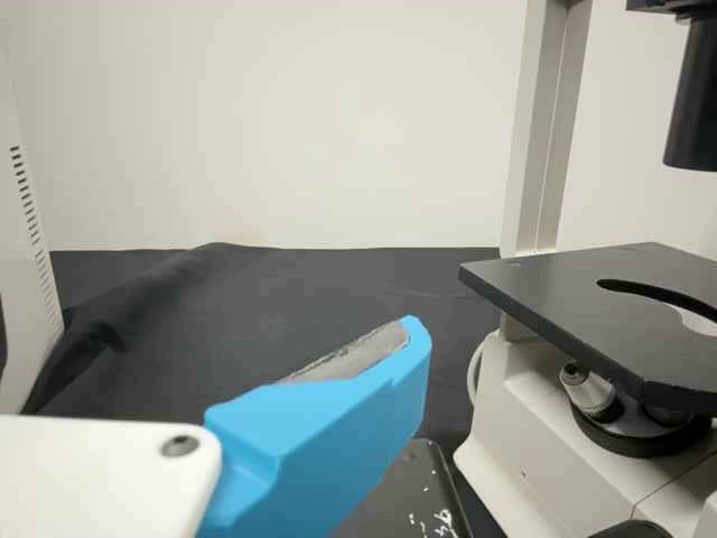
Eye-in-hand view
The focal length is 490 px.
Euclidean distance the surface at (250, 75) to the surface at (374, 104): 25.8 cm
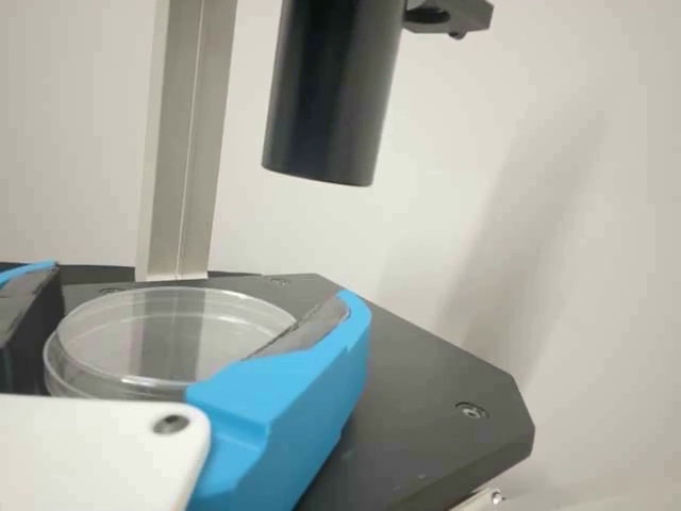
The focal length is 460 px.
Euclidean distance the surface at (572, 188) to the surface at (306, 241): 29.1 cm
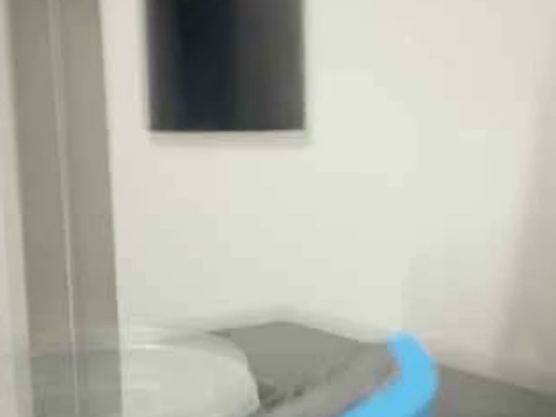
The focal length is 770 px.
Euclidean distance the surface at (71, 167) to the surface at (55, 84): 3.5 cm
